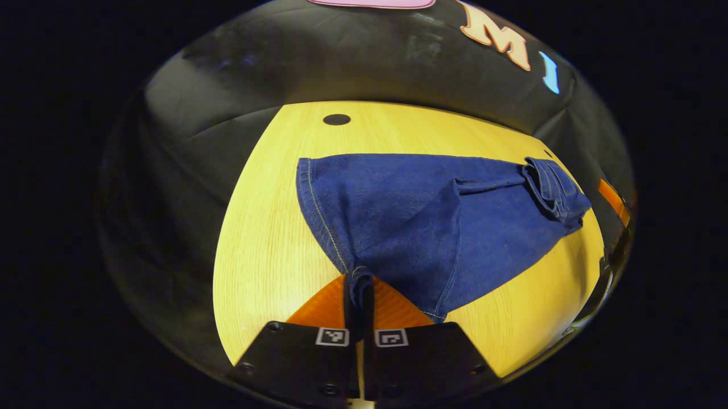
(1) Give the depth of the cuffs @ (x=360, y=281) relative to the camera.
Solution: Approx. 129 mm.
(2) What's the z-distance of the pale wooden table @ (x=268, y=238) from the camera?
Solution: Approx. 173 mm.
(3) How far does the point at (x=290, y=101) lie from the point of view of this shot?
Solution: Approx. 352 mm.
